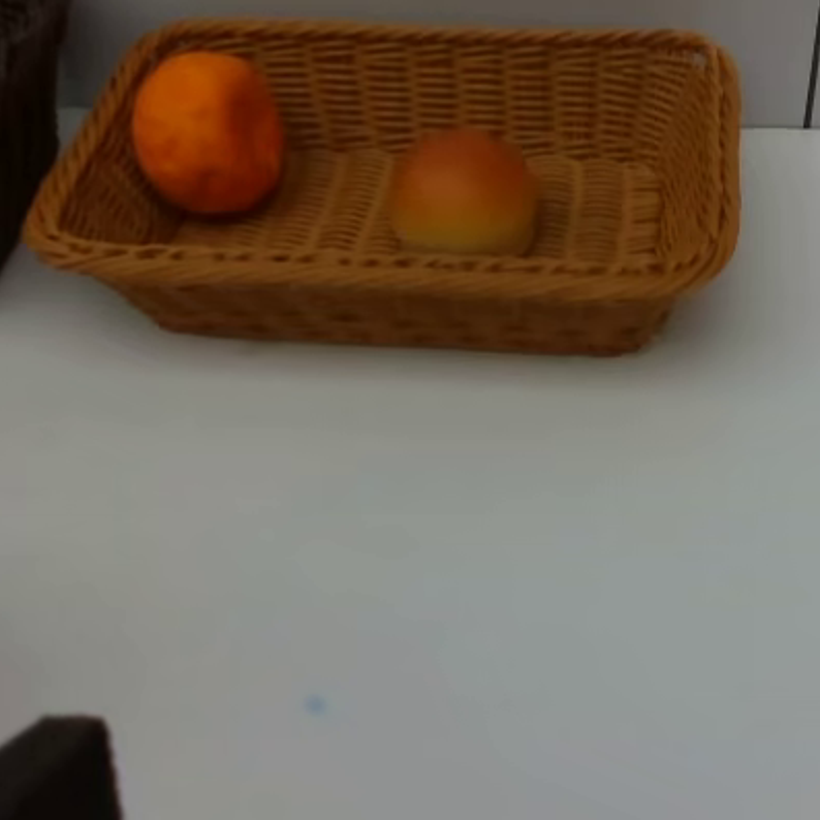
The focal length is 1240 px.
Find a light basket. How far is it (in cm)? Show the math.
Location: (701, 174)
Edge pixels: (48, 176), (737, 196)
Size in the image = sqrt((737 - 48)^2 + (196 - 176)^2) = 689 px
Actual size ≈ 29.4 cm
Depth = focal length * actual size / size in the image = 1240 * 29.4 / 689 = 52.9 cm
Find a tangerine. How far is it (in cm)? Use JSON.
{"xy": [207, 133], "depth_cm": 56.4}
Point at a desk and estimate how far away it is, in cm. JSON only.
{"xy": [721, 523], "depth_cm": 47.8}
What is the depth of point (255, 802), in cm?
40.5
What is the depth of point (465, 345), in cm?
54.1
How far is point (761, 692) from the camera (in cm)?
42.6
